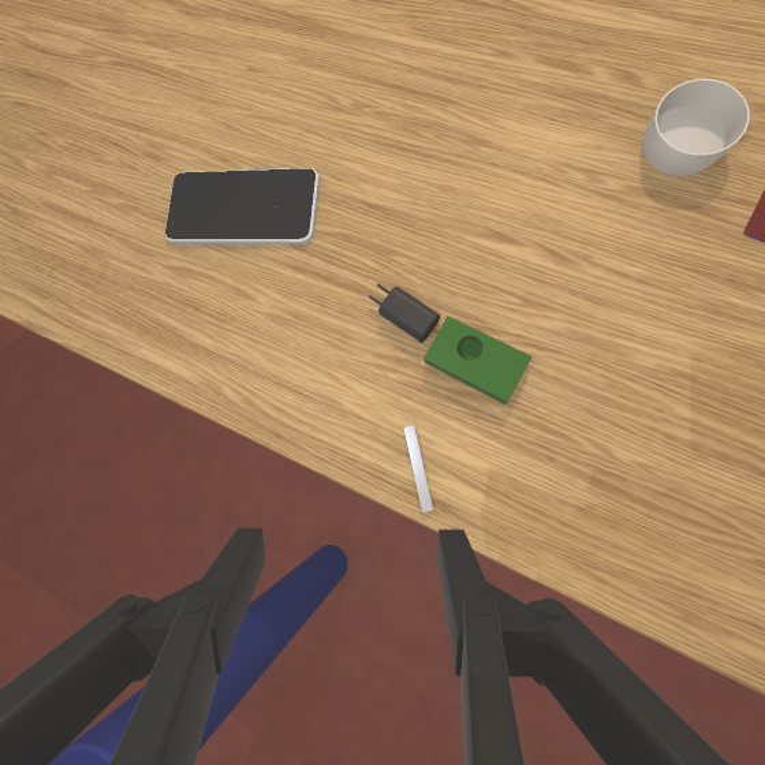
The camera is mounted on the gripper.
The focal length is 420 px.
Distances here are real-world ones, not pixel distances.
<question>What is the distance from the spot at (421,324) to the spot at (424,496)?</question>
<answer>Roughly 14.5 cm.</answer>
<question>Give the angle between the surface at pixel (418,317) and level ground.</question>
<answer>Roughly 0°.</answer>
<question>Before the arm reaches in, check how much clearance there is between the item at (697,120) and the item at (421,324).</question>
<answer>Roughly 22.2 cm.</answer>
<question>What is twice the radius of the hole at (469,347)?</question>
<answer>Roughly 2.1 cm.</answer>
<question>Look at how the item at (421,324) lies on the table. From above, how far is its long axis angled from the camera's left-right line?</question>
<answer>Roughly 37°.</answer>
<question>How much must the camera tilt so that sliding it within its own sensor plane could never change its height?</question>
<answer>Roughly 13°.</answer>
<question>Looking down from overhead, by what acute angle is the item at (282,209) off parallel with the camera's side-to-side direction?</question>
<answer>Roughly 5°.</answer>
